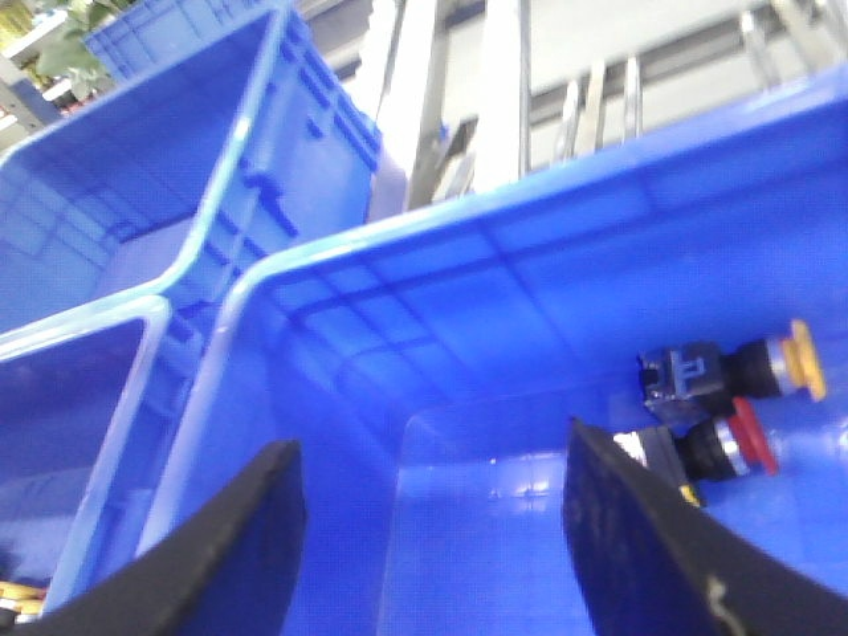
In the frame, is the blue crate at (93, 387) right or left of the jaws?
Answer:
left
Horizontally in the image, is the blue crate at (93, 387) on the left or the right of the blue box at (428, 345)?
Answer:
left
